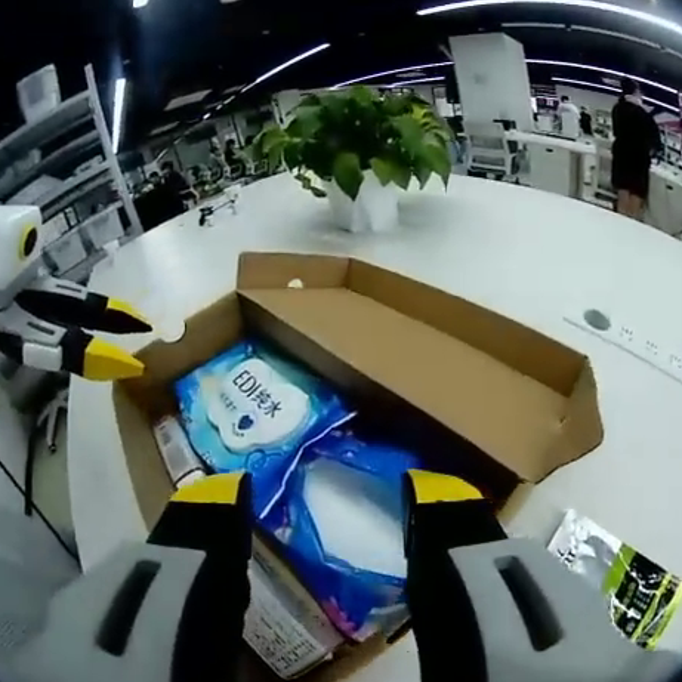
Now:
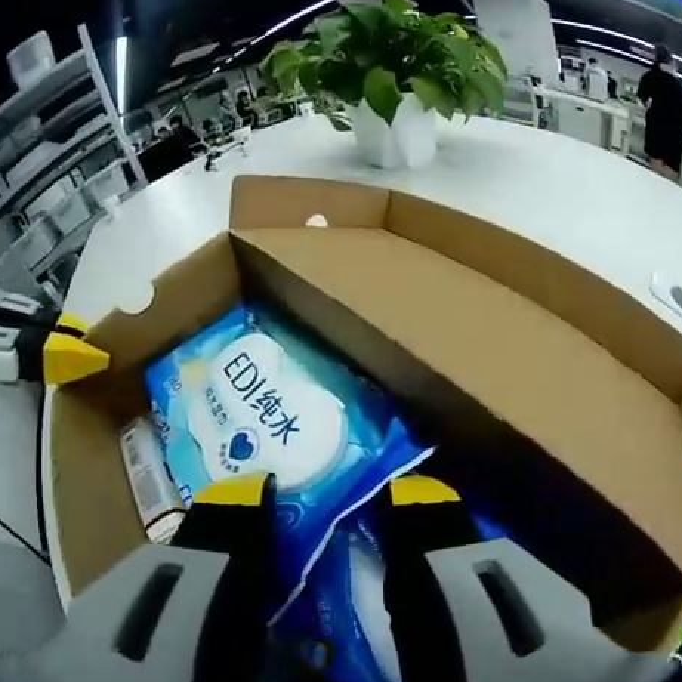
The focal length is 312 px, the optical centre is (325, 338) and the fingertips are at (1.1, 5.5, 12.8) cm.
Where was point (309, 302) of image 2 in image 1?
[291, 339]
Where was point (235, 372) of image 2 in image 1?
[241, 381]
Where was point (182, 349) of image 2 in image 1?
[201, 369]
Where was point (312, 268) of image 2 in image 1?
[293, 317]
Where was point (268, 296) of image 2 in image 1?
[262, 335]
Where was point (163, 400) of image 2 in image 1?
[187, 402]
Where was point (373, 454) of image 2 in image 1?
[322, 417]
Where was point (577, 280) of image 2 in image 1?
[487, 321]
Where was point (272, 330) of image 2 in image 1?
[266, 356]
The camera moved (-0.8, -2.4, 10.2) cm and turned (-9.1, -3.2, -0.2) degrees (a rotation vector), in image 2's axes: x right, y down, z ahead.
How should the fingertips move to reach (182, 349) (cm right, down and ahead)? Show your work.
Match in image 1: (201, 369)
Lens distortion: small
Without the rotation = (201, 369) rotated by (9.1, 3.2, 0.2) degrees = (221, 319)
Parallax in x = 221 - 182 = 39 px
Pixels from centre = 221 - 325 = -104 px
Depth = (focal length × move right - pixels from centre × move ahead) / parallax = (312 × (-0.8) - (-104) × 10.2) / 39 = (-249.6 - (-1060.8)) / 39 = 811.2 / 39 = 20.8 cm
Right of the camera ≈ -10.2 cm
Down from the camera ≈ 0.9 cm
Offset = (right, down, depth) - fingertips = (-10.2, 0.9, 20.8) - (1.1, 5.5, 12.8) = (-11.3, -4.6, 8.0) cm
Between the fingers? no
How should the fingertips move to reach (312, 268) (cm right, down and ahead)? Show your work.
Match in image 1: (293, 317)
Lens distortion: small
Without the rotation = (293, 317) rotated by (9.1, 3.2, 0.2) degrees = (310, 266)
Parallax in x = 310 - 312 = -2 px, too small to triangulate
Depth by eye ≈ 14.4 cm
Right of the camera = (x - centre x) × depth / focal length = (312 - 325) × 14.4 / 312 = -0.6 cm
Down from the camera = (y - centre y) × depth / focal length = (268 - 338) × 14.4 / 312 = -3.2 cm
Offset = (right, down, depth) - fingertips = (-0.6, -3.2, 14.4) - (1.1, 5.5, 12.8) = (-1.7, -8.7, 1.6) cm
Between the fingers? no
